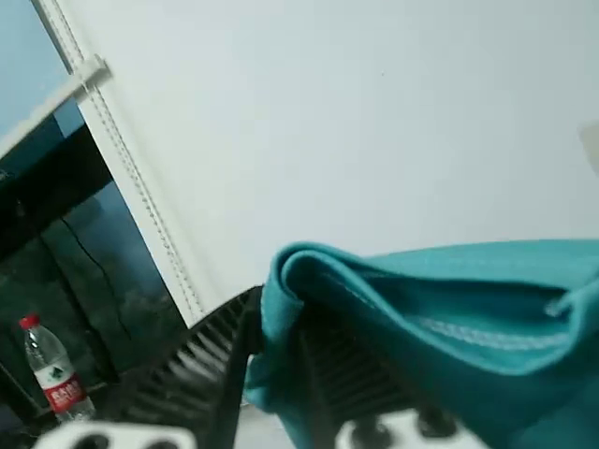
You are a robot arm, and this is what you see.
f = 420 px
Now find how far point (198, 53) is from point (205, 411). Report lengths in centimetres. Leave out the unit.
64.4
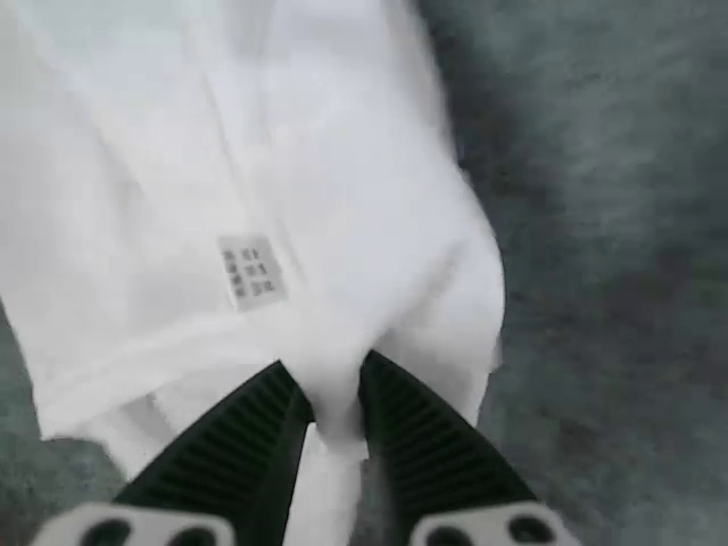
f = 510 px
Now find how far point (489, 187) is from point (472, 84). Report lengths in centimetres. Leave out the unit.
3.1
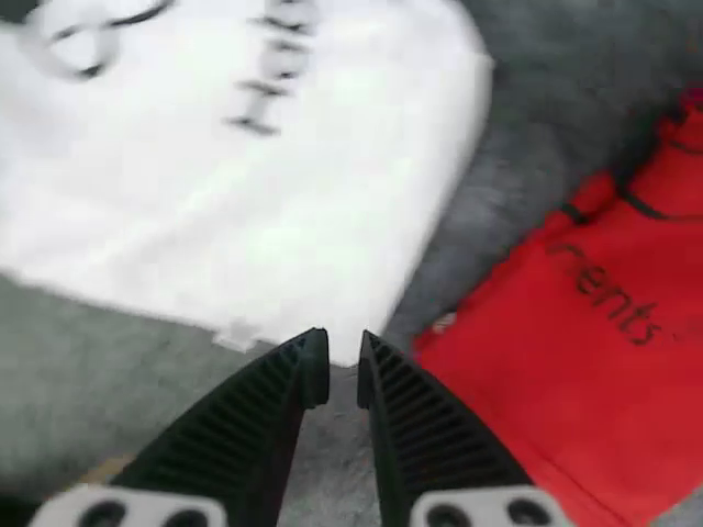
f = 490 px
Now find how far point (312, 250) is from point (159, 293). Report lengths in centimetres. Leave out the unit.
7.3
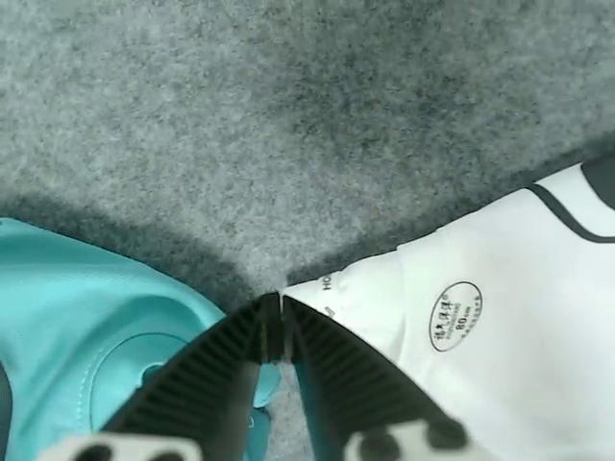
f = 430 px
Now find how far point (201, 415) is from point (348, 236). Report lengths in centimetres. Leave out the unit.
12.4
